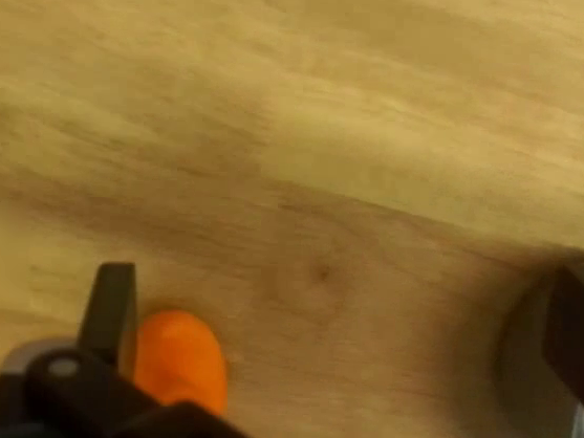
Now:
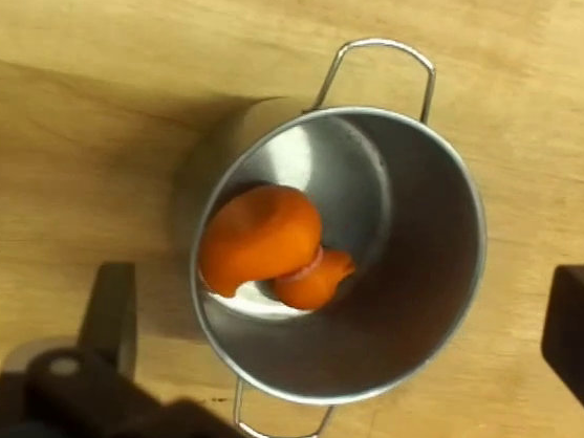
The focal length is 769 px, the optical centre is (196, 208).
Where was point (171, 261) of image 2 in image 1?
[493, 396]
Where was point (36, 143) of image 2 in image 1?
[380, 275]
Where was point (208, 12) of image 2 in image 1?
[554, 168]
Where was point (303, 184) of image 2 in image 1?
out of view
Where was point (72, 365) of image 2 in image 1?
on the gripper
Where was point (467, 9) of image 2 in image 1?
out of view
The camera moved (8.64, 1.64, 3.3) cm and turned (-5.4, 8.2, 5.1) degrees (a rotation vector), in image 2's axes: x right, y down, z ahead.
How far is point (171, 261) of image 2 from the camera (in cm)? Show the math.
Match in image 1: (493, 396)
Lens distortion: small
With the camera's turn undone = (493, 396) rotated by (5.4, -8.2, -5.1) degrees = (380, 294)
Parallax in x = 380 − 171 = 209 px
Pixels from centre = 380 − 196 = 184 px
Depth = (focal length × move right − pixels from centre × move ahead) / parallax = (769 × 8.64 − 184 × 3.3) / 209 = (6644.16 − 607.2) / 209 = 6036.96 / 209 = 28.9 cm
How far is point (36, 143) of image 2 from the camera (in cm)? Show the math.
Match in image 1: (380, 275)
Lens distortion: small
With the camera's turn undone = (380, 275) rotated by (5.4, -8.2, -5.1) degrees = (268, 190)
Parallax in x = 268 − 36 = 232 px
Pixels from centre = 268 − 196 = 72 px
Depth = (focal length × move right − pixels from centre × move ahead) / parallax = (769 × 8.64 − 72 × 3.3) / 232 = (6644.16 − 237.6) / 232 = 6406.56 / 232 = 27.6 cm
